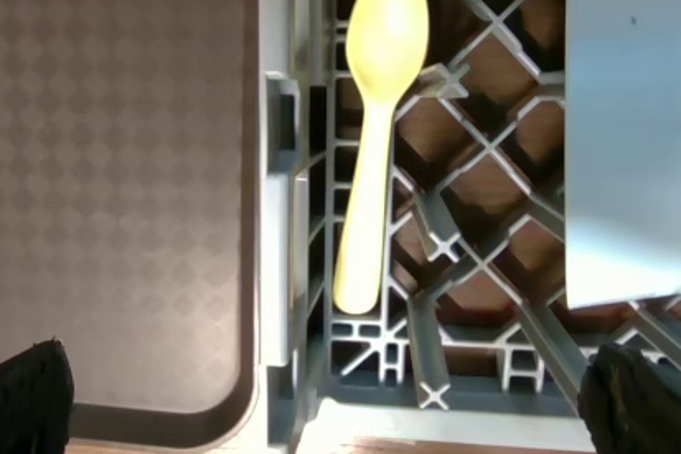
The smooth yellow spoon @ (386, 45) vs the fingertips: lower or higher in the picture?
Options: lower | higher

higher

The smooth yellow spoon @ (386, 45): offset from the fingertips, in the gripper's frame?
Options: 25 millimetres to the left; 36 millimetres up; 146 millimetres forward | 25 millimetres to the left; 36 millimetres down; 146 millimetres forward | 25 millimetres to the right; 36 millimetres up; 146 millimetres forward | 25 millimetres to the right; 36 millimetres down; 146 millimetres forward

25 millimetres to the right; 36 millimetres up; 146 millimetres forward

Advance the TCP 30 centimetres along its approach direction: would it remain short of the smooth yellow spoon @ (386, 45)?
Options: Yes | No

No

